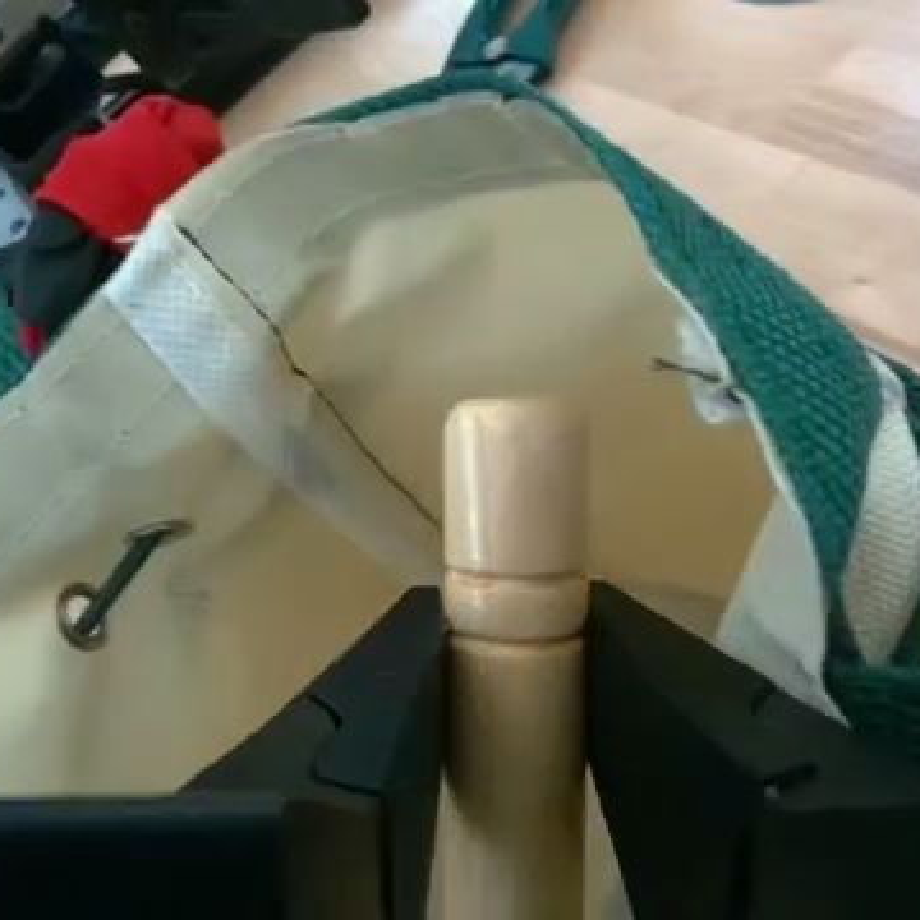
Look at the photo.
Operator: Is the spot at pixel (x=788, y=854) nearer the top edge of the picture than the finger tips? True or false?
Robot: False.
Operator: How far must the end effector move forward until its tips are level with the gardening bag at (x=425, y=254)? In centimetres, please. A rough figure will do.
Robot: 2 cm.
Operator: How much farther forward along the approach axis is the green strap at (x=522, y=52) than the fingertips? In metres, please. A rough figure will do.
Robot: 0.27 m.
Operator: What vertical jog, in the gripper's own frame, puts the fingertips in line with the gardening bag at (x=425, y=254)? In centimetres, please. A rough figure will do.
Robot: Up by 4 cm.
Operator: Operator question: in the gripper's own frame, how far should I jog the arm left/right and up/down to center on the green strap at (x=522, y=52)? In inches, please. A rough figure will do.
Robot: Right by 1 in, up by 4 in.
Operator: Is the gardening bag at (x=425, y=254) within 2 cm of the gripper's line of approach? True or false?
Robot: False.
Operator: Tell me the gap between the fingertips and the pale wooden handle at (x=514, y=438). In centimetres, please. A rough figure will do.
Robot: 3 cm.
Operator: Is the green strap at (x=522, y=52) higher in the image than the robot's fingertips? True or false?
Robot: True.
